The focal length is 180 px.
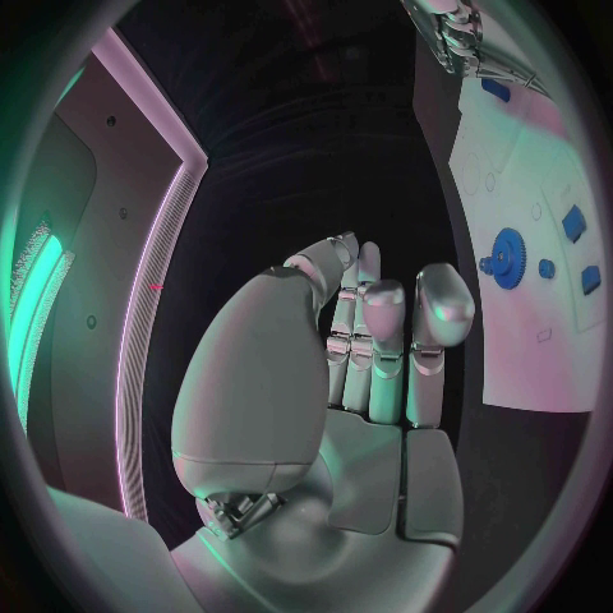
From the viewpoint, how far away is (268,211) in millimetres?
919

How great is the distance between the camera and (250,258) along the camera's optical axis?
0.878m

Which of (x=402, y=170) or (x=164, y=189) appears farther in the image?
(x=164, y=189)

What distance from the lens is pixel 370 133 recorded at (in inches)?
32.13

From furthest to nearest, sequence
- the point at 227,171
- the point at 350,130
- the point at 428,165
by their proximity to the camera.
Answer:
the point at 227,171
the point at 350,130
the point at 428,165

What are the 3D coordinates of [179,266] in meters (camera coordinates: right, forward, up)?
(-1.037, 1.145, 0.255)

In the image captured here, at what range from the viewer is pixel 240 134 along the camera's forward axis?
4.073 ft

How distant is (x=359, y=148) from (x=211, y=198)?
3.846 feet

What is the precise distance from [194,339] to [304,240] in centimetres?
78.9

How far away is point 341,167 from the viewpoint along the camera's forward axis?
2.692 feet

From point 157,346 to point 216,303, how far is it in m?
0.736

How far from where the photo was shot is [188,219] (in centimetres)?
128.3

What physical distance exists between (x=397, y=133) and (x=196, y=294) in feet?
4.900

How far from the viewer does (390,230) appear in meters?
0.660

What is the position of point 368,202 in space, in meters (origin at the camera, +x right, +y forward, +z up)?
(0.274, 0.723, 0.385)

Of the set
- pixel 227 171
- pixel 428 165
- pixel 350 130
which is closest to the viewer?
pixel 428 165

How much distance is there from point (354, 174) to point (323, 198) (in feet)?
0.652

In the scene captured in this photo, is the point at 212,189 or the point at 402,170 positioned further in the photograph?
the point at 212,189

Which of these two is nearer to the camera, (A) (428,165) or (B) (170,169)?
(A) (428,165)

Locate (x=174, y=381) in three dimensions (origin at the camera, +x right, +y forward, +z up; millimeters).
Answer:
(-893, 901, -399)

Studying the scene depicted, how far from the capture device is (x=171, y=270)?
1.184 m

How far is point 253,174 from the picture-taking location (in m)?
1.072

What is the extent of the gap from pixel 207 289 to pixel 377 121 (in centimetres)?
137.5
